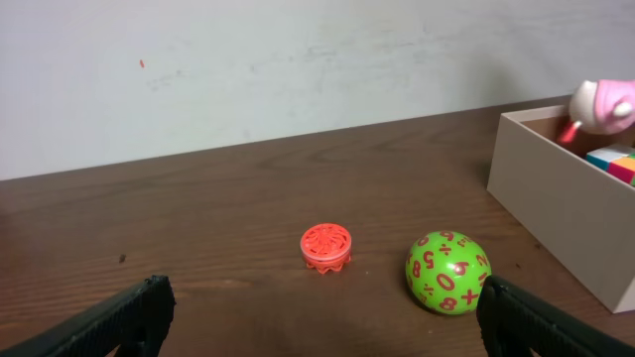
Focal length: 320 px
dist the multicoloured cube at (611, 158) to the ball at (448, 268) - 21.9 centimeters
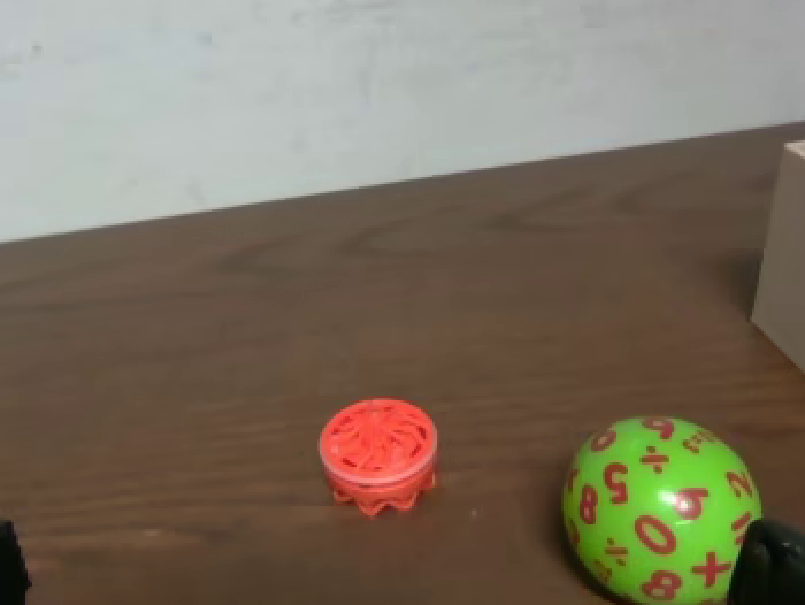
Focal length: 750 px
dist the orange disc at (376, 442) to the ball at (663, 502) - 12.4 centimeters
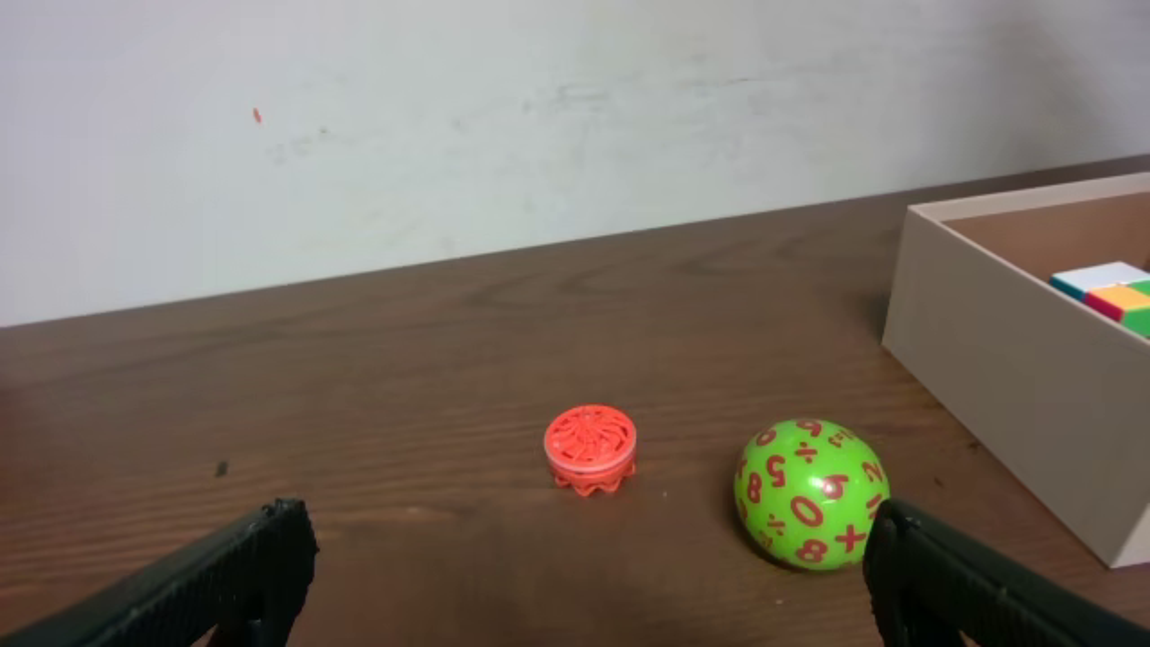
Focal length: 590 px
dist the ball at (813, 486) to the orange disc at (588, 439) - 12.4 centimeters
